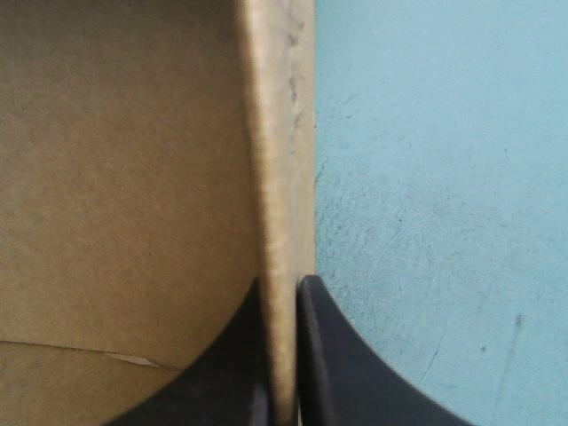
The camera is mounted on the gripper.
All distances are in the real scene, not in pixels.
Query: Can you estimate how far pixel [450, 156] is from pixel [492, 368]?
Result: About 17.7 centimetres.
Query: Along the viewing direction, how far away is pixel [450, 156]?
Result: About 39.5 centimetres.
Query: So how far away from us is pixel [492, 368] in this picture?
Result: About 34.3 centimetres.
